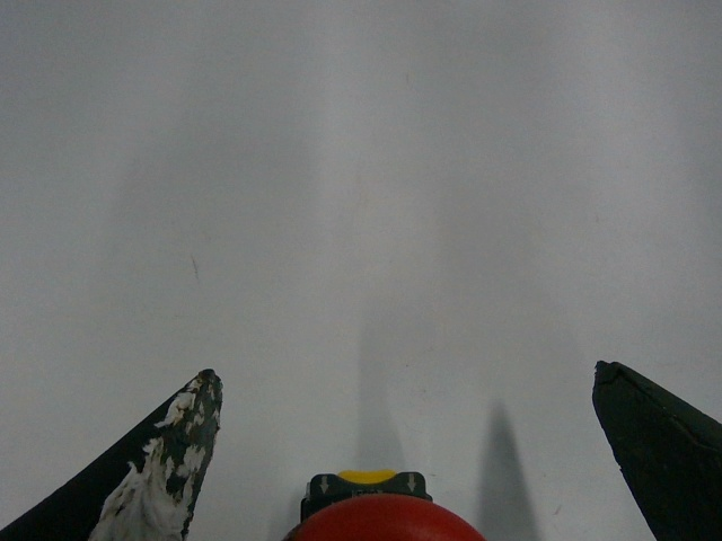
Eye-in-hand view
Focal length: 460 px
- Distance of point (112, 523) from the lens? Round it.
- 6 cm
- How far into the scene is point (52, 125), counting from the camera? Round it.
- 18 cm
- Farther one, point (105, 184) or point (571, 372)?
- point (105, 184)
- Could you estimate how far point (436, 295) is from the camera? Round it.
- 15 cm
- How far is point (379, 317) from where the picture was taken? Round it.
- 15 cm
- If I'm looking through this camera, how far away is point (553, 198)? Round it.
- 17 cm
